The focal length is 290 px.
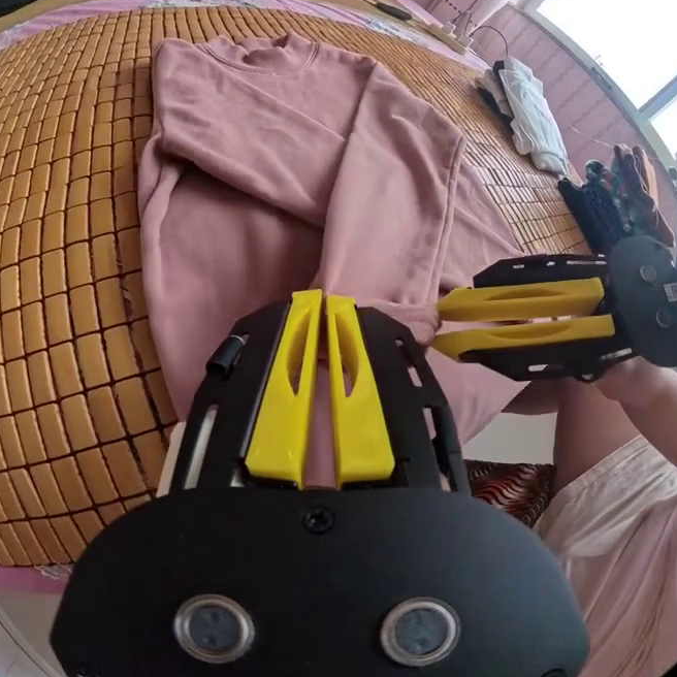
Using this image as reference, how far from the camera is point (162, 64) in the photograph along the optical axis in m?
0.223

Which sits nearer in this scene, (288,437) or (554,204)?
(288,437)

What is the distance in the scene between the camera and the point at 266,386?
8.3cm

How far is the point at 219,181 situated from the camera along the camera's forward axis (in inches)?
9.36

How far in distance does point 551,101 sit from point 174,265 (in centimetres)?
213.8

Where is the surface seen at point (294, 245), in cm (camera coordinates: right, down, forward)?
(-4.0, -8.3, 25.2)

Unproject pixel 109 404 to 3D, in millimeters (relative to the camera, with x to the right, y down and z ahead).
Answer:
(-167, 55, 176)

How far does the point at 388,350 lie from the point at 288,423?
0.132ft

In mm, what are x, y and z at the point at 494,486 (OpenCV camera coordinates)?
(273, 270, 447)

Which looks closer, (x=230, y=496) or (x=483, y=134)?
(x=230, y=496)

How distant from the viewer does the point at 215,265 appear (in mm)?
225

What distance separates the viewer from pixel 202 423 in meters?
0.072

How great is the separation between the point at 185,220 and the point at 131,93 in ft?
0.770

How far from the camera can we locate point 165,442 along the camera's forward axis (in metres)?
0.187

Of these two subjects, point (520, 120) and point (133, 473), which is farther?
point (520, 120)

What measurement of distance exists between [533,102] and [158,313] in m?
1.044

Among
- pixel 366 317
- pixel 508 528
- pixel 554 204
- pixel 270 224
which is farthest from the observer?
pixel 554 204

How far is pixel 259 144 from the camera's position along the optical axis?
0.841 feet

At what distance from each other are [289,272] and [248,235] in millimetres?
50

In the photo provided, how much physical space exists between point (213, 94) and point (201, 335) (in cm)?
29.5

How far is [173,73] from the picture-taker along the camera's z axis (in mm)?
229

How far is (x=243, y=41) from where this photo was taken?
0.302m

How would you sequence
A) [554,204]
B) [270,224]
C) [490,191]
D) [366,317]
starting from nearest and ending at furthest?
1. [366,317]
2. [270,224]
3. [490,191]
4. [554,204]
